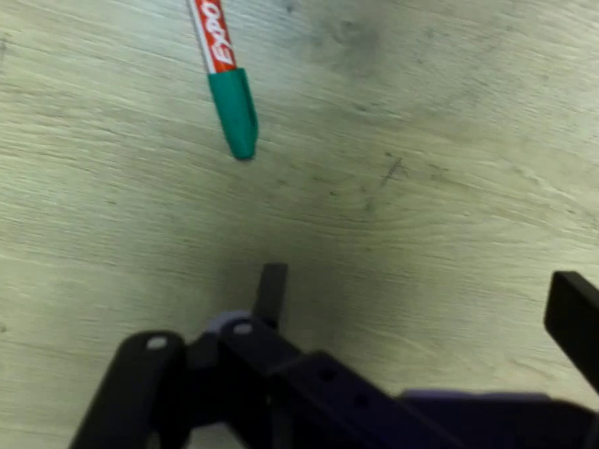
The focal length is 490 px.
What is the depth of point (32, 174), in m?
0.29
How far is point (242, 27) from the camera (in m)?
0.28
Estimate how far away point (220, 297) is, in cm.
33.7
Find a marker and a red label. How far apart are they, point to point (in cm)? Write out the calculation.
Marker: pixel (228, 77), depth ≈ 28.0 cm
Red label: pixel (222, 50), depth ≈ 28.1 cm
Offset across the image ≈ 1.6 cm
Depth offset = 28.1 - 28.0 = 0.1 cm
Total distance = sqrt(offset across the image^2 + depth offset^2) = sqrt(1.6^2 + 0.1^2) = 1.6 cm
